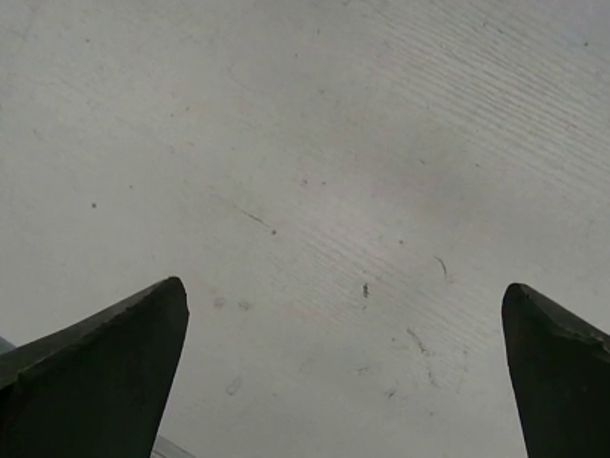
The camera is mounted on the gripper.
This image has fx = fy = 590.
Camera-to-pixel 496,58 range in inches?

Roughly 11.6 inches from the viewpoint.

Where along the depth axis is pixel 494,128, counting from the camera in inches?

About 11.9 inches.

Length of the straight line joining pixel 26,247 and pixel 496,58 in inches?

Looks like 11.9 inches.

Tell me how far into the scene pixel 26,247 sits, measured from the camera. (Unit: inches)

15.2 inches, roughly.

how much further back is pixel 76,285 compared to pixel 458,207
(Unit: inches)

About 2.7 inches further away.

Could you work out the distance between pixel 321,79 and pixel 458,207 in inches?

That's roughly 4.0 inches.

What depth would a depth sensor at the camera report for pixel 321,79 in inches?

Pixel 321,79 sits about 12.6 inches away.

